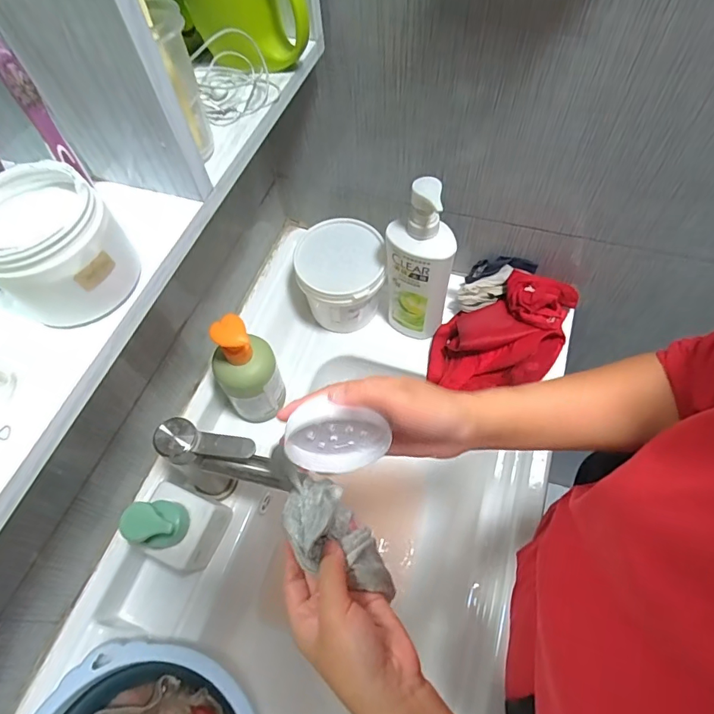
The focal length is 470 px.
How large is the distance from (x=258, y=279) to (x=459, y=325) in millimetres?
304

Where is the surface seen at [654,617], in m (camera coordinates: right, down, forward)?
(0.151, 0.132, 0.236)

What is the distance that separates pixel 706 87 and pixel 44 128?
53.1 centimetres

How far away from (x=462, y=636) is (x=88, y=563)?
0.42 m

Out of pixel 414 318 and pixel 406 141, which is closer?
pixel 406 141

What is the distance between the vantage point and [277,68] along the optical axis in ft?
1.41

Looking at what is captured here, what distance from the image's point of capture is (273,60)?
0.42 m

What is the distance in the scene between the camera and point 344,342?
2.312 feet

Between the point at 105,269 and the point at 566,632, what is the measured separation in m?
0.38

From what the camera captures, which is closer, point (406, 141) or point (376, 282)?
point (406, 141)

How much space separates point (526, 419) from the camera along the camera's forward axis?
345 mm

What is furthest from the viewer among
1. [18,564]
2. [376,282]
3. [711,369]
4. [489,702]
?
[376,282]

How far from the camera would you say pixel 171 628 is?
0.53m

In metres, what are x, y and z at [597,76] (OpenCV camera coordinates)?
(0.225, -0.263, 0.436)

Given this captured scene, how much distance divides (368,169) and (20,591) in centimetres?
59.4

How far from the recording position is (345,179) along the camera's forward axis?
637mm

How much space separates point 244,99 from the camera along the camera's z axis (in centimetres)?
40.4

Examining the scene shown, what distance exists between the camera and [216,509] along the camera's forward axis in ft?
1.70

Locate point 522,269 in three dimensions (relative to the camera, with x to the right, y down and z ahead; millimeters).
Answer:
(231, -123, 650)

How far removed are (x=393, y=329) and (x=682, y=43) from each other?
1.466ft

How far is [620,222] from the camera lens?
1.831 ft

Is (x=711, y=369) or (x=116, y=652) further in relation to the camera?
(x=116, y=652)

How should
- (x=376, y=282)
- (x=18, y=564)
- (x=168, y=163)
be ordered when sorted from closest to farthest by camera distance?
(x=168, y=163) < (x=18, y=564) < (x=376, y=282)
